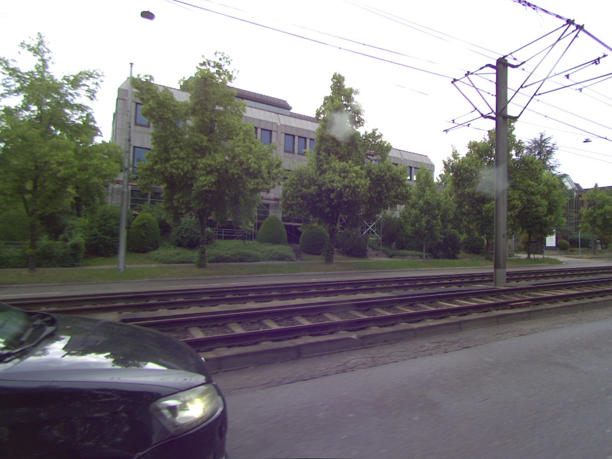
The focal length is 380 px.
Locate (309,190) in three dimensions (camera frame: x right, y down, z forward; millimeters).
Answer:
(203, -2241, 22619)

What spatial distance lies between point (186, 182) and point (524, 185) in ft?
84.0

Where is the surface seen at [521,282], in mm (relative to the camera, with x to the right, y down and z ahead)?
(6876, 1611, 11876)

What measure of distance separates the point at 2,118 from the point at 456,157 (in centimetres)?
2851

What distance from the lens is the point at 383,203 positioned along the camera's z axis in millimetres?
23501

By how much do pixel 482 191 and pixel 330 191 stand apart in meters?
16.3

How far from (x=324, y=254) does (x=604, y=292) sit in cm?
1618

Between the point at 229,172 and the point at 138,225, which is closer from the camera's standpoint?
the point at 229,172

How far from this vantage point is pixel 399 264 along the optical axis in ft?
77.7

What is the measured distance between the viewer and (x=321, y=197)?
22570mm

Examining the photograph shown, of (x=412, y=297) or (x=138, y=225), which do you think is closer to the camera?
(x=412, y=297)

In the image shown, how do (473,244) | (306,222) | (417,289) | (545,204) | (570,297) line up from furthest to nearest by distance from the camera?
(473,244) > (545,204) > (306,222) > (417,289) > (570,297)

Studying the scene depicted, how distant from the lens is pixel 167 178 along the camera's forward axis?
1889 cm

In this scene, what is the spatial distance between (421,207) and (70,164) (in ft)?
69.9

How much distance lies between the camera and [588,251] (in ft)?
143

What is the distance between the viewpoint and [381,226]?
35.7m

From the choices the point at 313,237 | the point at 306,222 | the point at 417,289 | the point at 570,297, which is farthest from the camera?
the point at 313,237

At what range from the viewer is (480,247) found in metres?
32.1

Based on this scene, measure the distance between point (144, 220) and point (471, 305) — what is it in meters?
22.1

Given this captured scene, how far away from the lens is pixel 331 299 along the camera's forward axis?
8770 mm

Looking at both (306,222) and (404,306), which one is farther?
(306,222)

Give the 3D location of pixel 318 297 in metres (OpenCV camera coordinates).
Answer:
(0.29, 1.49, 8.62)

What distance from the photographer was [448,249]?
116 ft
